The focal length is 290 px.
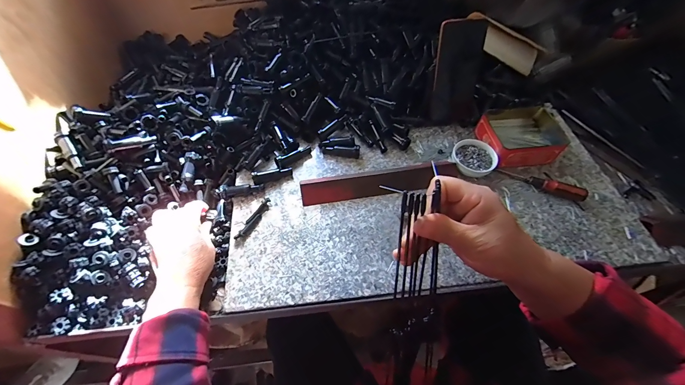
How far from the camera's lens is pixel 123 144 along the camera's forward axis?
439mm

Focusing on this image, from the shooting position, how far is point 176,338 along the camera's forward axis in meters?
0.298

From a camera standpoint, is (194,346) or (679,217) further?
(679,217)

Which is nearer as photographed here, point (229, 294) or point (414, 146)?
point (229, 294)

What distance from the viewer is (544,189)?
48.6 centimetres

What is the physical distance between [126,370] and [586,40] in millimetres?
979

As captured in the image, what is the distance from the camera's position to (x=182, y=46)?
2.208 feet

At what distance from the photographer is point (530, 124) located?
56.8cm

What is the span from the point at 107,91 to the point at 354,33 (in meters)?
0.495

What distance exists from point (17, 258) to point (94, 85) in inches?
13.22

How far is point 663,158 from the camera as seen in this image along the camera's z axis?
20.73 inches

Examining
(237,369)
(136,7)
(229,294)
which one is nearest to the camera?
(229,294)

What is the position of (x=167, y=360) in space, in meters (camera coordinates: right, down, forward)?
(-0.171, 0.164, 0.284)

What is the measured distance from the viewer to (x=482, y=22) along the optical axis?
0.479m

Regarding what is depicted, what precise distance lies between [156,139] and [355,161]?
0.330 m

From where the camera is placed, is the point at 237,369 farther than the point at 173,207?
Yes

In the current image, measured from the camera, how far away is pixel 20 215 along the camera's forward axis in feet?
1.248

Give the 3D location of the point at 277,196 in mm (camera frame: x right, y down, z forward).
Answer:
(-107, 6, 480)

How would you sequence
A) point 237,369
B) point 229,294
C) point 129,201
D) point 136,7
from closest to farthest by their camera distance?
point 229,294 → point 129,201 → point 136,7 → point 237,369

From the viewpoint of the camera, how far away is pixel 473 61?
54.0cm

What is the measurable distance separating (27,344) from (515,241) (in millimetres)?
578

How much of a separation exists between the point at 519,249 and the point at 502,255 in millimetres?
15

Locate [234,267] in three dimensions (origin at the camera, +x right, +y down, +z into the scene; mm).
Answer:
(-153, 107, 411)
